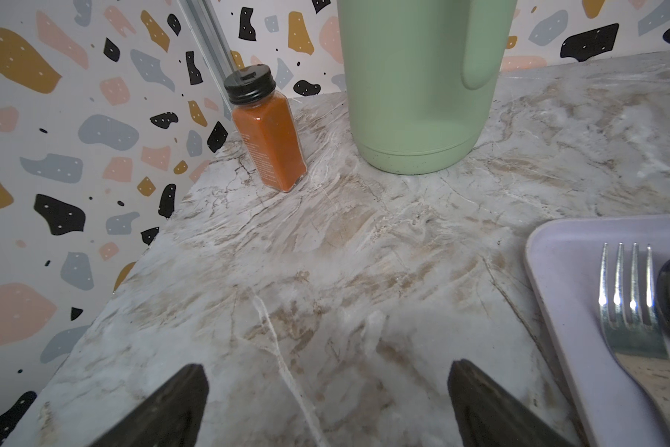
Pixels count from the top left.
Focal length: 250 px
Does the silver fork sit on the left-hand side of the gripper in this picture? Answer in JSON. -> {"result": false}
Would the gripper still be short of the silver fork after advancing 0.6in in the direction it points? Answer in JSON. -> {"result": true}
